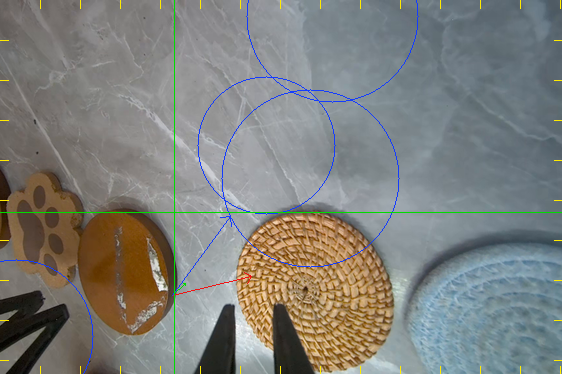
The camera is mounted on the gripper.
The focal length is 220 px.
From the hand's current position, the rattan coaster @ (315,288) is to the right.
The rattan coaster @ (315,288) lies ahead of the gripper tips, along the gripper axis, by 0.045 meters.
